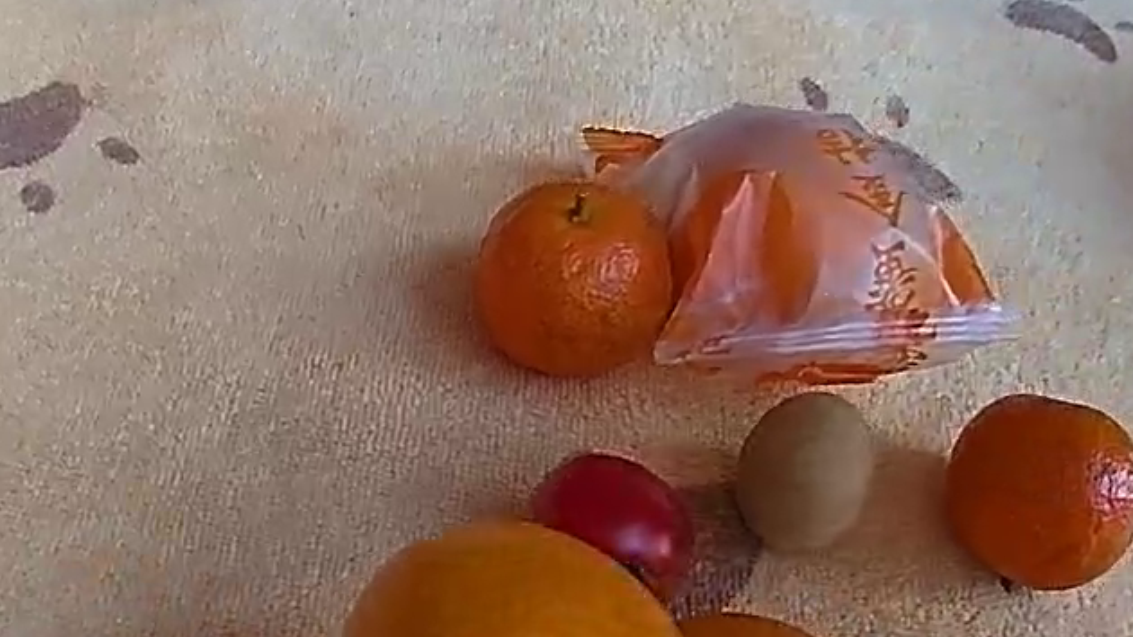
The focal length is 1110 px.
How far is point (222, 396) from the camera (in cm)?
21.8
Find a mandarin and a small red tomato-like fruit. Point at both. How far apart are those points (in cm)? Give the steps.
Mandarin: at (1043, 492), depth ≈ 18.5 cm
Small red tomato-like fruit: at (621, 513), depth ≈ 18.0 cm
Difference across the image ≈ 7.9 cm
Depth difference = 18.5 − 18.0 = 0.5 cm
Total distance = √(difference across the image² + depth difference²) = √(7.9² + 0.5²) = 7.9 cm
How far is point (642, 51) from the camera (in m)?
0.313
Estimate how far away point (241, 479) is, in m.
0.204
